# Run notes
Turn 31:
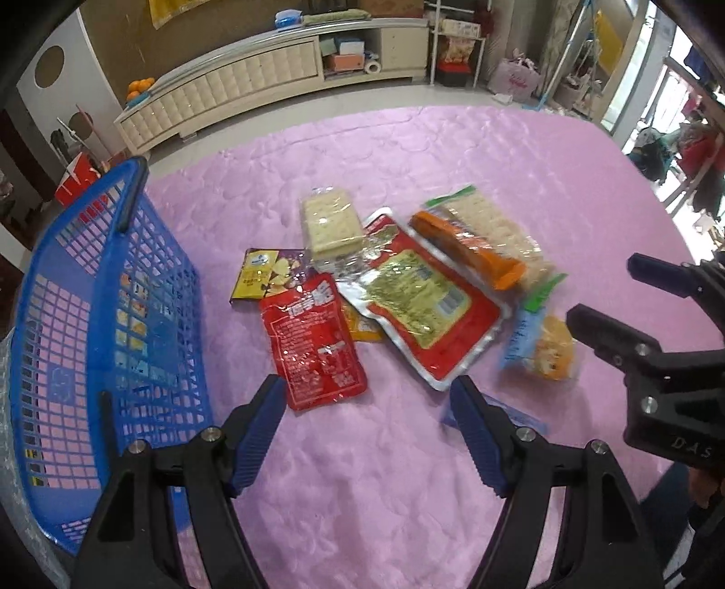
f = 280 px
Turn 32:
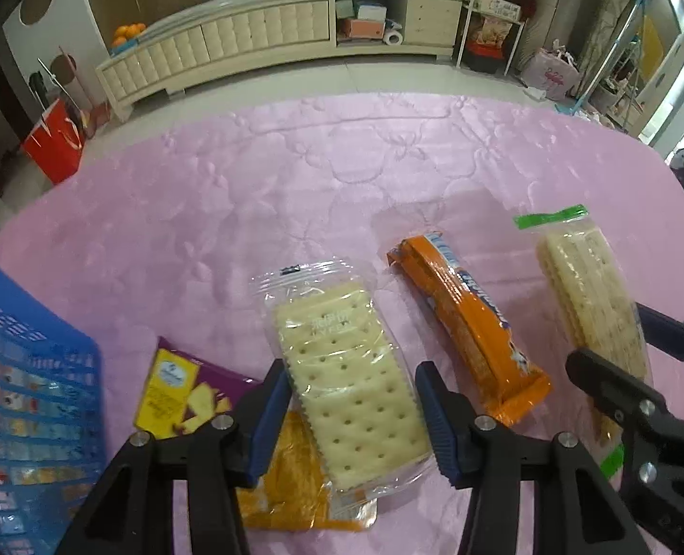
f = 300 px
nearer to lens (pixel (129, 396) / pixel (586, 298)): pixel (586, 298)
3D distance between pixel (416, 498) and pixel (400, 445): 40 millimetres
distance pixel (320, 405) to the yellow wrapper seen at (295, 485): 45 millimetres
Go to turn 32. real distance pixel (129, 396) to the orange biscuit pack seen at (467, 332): 174 millimetres
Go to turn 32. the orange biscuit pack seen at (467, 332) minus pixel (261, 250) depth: -49 millimetres
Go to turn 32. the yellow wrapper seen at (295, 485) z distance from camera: 103 millimetres
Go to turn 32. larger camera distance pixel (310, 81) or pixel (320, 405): pixel (310, 81)
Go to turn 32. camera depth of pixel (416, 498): 101 millimetres
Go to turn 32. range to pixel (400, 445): 93 millimetres
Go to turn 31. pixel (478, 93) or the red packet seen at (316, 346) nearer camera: the red packet seen at (316, 346)
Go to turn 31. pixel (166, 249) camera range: 171 millimetres
